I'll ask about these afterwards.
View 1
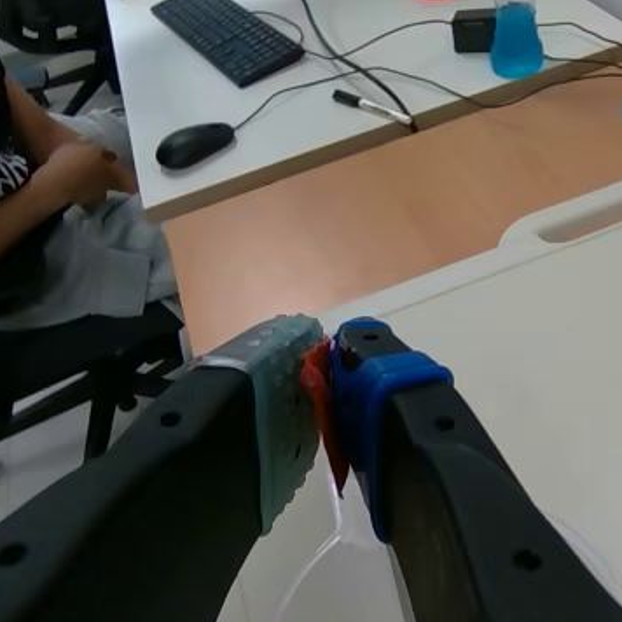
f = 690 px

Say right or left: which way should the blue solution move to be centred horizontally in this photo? left
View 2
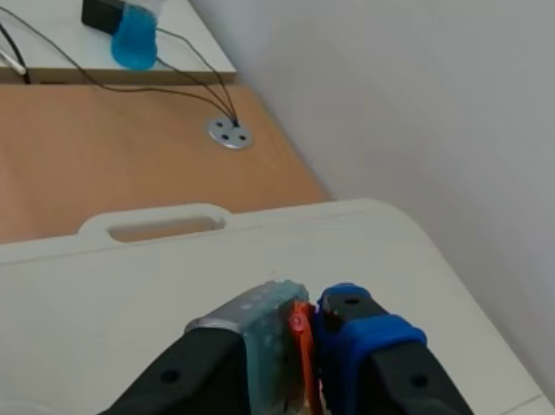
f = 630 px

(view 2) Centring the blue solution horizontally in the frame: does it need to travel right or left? right
